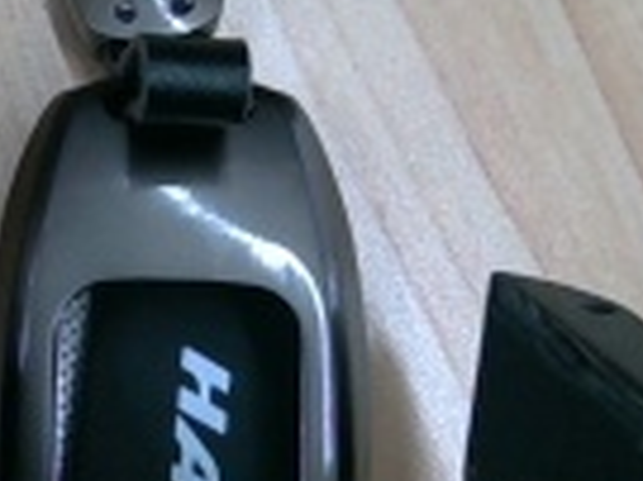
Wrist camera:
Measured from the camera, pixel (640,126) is 14.1 centimetres away.
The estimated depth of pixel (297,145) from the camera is 11.3 centimetres.
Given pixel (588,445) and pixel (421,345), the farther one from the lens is pixel (421,345).
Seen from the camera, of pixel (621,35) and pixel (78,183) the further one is pixel (621,35).
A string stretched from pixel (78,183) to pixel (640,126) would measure 7.3 centimetres.
